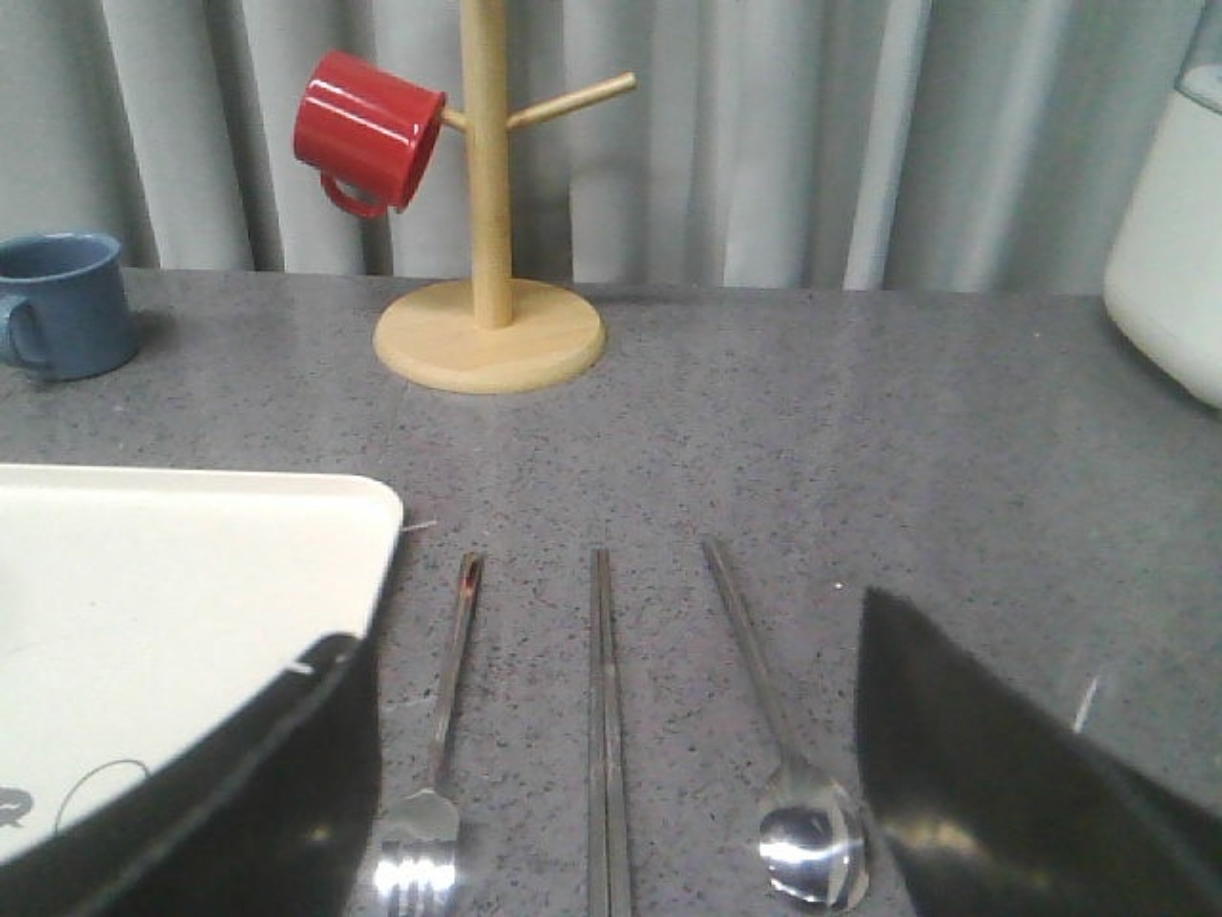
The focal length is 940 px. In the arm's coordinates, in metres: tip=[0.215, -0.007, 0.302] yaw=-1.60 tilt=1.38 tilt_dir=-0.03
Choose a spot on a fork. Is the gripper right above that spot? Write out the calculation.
Fork: at (445, 711)
Going straight down, the gripper lands: below the picture
Offset right in the picture ≈ -0.069 m
Offset up in the picture ≈ 0.168 m
Picture right, in the arm's axes = (cos(yaw), sin(yaw)) = (cos(-1.60), sin(-1.60)) = (-0.029, -1.000)
Picture up, in the arm's axes = (-sin(yaw), cos(yaw)) = (1.000, -0.029)
Move = offset right × picture right + offset up × picture up = -0.069 × (-0.029, -1.000) + 0.168 × (1.000, -0.029) = (0.170, 0.064) m
Target = tip + move = (0.215, -0.007) + (0.170, 0.064) = (0.385, 0.057) m
Distance to move = √(0.170² + 0.064²) = 0.182 m
Lined up (within 0.02 m)? 0.182 ≥ 0.02, so no
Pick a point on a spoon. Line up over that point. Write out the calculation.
Spoon: at (768, 711)
Going straight down, the gripper lands: below the picture
Offset right in the picture ≈ 0.054 m
Offset up in the picture ≈ 0.171 m
Picture right, in the arm's axes = (cos(yaw), sin(yaw)) = (cos(-1.60), sin(-1.60)) = (-0.029, -1.000)
Picture up, in the arm's axes = (-sin(yaw), cos(yaw)) = (1.000, -0.029)
Move = offset right × picture right + offset up × picture up = 0.054 × (-0.029, -1.000) + 0.171 × (1.000, -0.029) = (0.169, -0.059) m
Target = tip + move = (0.215, -0.007) + (0.169, -0.059) = (0.384, -0.066) m
Distance to move = √(0.169² + (-0.059)²) = 0.179 m
Lined up before the move (within 0.02 m)? 0.179 ≥ 0.02, so no
